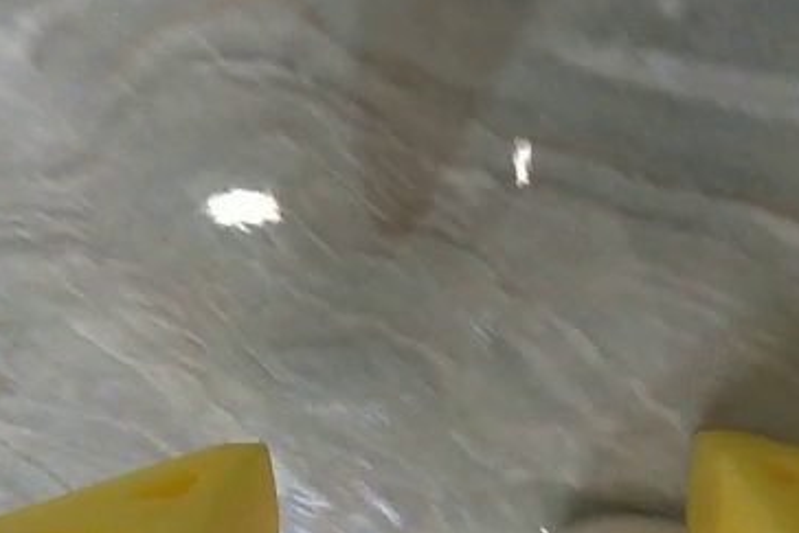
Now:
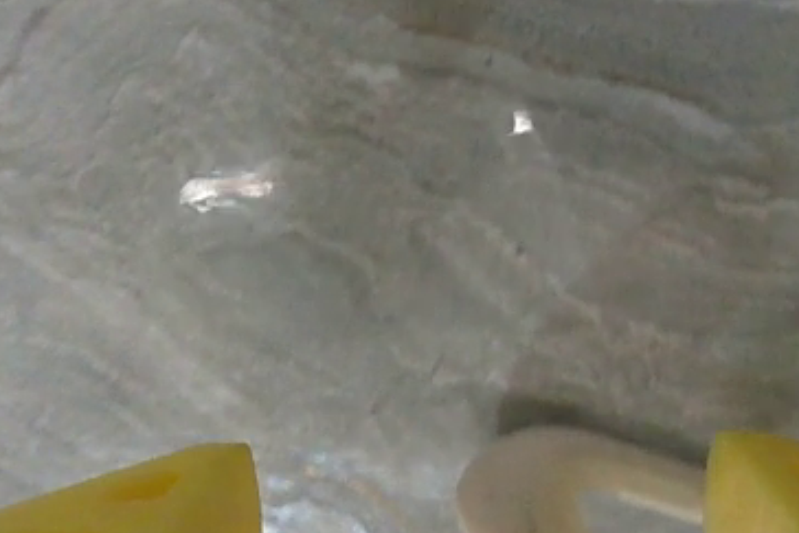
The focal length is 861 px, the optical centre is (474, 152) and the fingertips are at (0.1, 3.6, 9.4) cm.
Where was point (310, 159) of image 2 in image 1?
[391, 257]
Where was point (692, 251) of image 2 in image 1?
[781, 361]
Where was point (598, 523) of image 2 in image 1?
out of view
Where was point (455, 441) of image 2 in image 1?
out of view
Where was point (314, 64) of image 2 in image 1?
[402, 167]
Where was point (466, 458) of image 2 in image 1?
out of view
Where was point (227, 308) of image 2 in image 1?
[294, 396]
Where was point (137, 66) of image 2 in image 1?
[218, 161]
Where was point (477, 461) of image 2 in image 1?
out of view
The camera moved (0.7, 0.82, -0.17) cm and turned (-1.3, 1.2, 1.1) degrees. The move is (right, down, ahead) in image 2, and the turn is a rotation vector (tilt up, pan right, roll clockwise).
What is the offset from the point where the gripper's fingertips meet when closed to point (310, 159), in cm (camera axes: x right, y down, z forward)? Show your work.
In image 1: (391, 257)
Lens distortion: small
With the camera's turn undone = (391, 257) rotated by (1.3, -1.2, -1.1) degrees = (375, 239)
Shift in y = 239 − 159 = 80 px
Pixels from centre = 239 − 152 = 87 px
Depth = (focal length × move down − pixels from centre × move ahead) ÷ shift = (861 × 0.82 − 87 × (-0.17)) ÷ 80 = (706.02 − (-14.79)) ÷ 80 = 720.81 ÷ 80 = 9.0 cm
Right of the camera = (x − centre x) × depth ÷ focal length = (310 − 474) × 9.0 ÷ 861 = -1.7 cm
Down from the camera = (y − centre y) × depth ÷ focal length = (159 − 152) × 9.0 ÷ 861 = 0.1 cm
From the fingertips = (right, down, depth) − fingertips = (-1.7, 0.1, 9.0) − (0.1, 3.6, 9.4) = (-1.8, -3.5, -0.4) cm
Is that point where the fingertips would close? no
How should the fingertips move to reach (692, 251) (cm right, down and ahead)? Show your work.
In image 1: (781, 361)
Lens distortion: small
With the camera's turn undone = (781, 361) rotated by (1.3, -1.2, -1.1) degrees = (763, 333)
Shift in y = 333 − 251 = 82 px
Pixels from centre = 333 − 152 = 181 px
Depth = (focal length × move down − pixels from centre × move ahead) ÷ shift = (861 × 0.82 − 181 × (-0.17)) ÷ 82 = (706.02 − (-30.77)) ÷ 82 = 736.79 ÷ 82 = 9.0 cm
Right of the camera = (x − centre x) × depth ÷ focal length = (692 − 474) × 9.0 ÷ 861 = 2.3 cm
Down from the camera = (y − centre y) × depth ÷ focal length = (251 − 152) × 9.0 ÷ 861 = 1.0 cm
From the fingertips = (right, down, depth) − fingertips = (2.3, 1.0, 9.0) − (0.1, 3.6, 9.4) = (2.2, -2.6, -0.4) cm
Is that point where the fingertips would close? no
